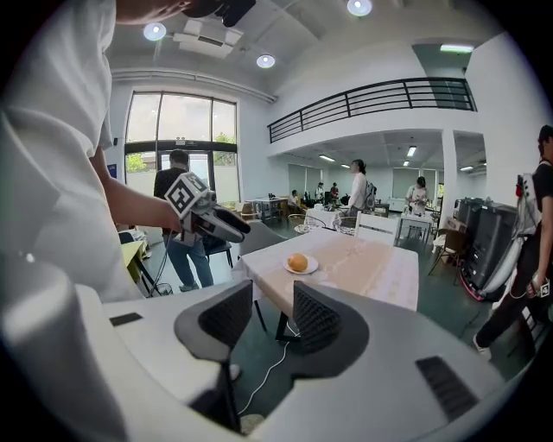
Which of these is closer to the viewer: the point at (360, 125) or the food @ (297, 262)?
The food @ (297, 262) is closer to the camera.
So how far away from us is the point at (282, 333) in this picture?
Depth: 73.5 cm.
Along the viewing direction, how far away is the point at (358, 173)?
Looks like 200.8 cm.
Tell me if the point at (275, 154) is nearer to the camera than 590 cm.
Yes
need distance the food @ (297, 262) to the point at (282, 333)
Roughly 67.5 cm in a straight line.
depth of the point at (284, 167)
I'd say 558.4 cm.
